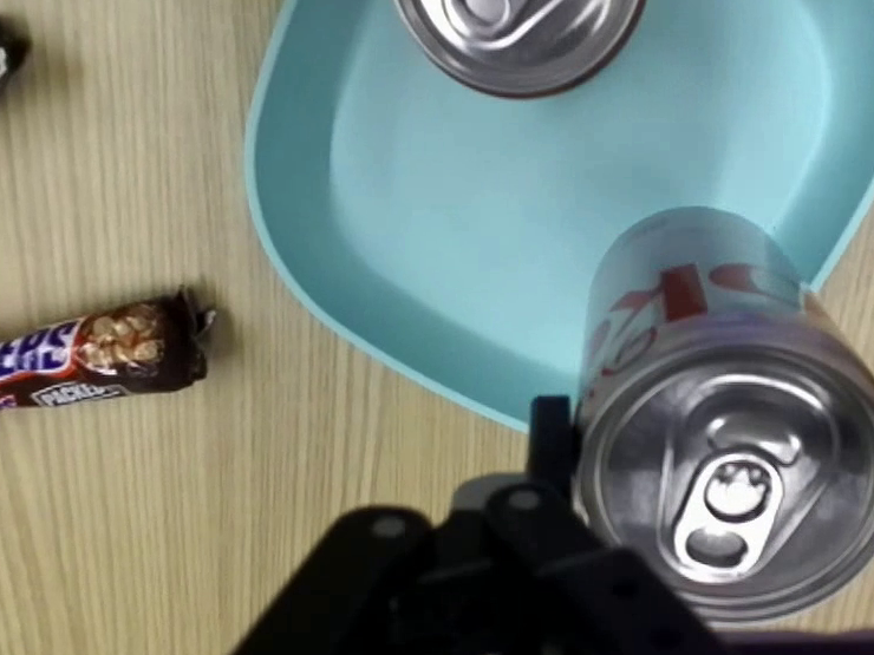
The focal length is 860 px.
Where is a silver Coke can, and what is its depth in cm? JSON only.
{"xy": [522, 2], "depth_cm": 18.0}
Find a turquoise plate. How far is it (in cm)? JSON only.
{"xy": [448, 197], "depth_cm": 30.4}
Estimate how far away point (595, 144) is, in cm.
29.5
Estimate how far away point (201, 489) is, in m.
0.353
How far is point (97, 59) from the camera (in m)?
0.296
